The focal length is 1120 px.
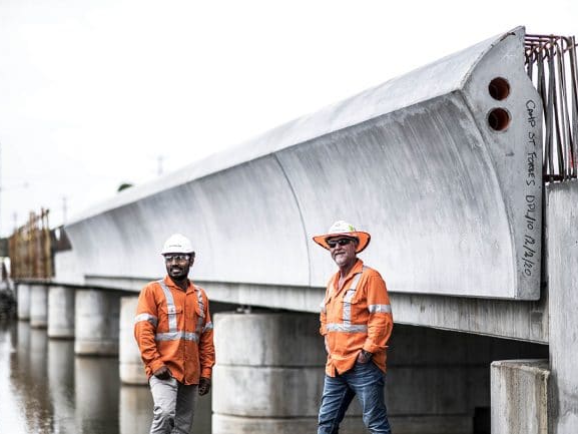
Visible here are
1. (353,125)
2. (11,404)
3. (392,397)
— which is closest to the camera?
(353,125)

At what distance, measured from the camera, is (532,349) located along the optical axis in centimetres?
1370

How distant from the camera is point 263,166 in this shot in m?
12.5

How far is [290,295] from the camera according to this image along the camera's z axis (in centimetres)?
1327

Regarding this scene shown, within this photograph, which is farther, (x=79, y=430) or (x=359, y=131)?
(x=79, y=430)

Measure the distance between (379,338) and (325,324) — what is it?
615mm

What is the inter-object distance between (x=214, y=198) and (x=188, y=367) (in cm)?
664

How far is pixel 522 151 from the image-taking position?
7783mm

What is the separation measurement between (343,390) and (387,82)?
2970 mm

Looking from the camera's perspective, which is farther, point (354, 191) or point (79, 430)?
point (79, 430)

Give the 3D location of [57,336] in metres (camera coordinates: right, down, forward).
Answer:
(-7.56, 3.89, 36.61)

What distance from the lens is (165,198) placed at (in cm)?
1726

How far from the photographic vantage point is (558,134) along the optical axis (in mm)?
7870

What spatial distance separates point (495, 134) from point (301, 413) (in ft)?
20.9

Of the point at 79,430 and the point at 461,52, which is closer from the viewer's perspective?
the point at 461,52

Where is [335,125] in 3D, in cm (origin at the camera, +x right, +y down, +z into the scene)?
(43, -84, 1039)

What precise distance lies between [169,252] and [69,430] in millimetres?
7780

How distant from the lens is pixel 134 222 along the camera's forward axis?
2095cm

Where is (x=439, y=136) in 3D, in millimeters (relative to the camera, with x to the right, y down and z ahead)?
(1130, -603, 8439)

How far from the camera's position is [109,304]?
2937 centimetres

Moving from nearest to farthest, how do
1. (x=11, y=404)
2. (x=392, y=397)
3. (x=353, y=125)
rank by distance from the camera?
(x=353, y=125)
(x=392, y=397)
(x=11, y=404)

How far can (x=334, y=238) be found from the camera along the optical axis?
8.25m

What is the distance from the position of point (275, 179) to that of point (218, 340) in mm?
2672
